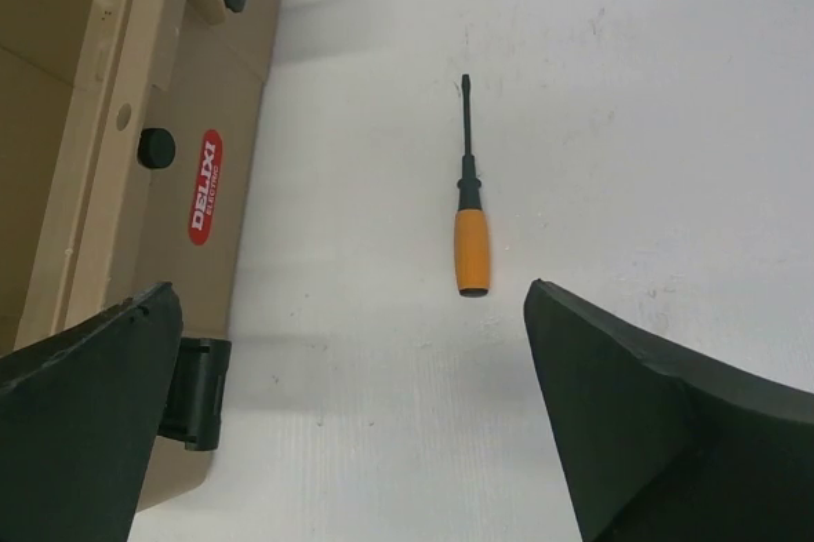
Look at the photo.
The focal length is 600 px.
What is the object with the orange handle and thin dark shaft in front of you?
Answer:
A screwdriver
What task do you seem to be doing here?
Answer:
Reaching to pick up a hand tool
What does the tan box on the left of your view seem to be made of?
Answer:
Hard plastic
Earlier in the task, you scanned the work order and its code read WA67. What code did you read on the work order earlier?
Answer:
The work order code was WA67.
How much more forward travel do the fingers need to be level with the large tan hard-plastic bin at pixel (x=237, y=77) in cm? Tell me briefly.
Answer:
27.3cm more.
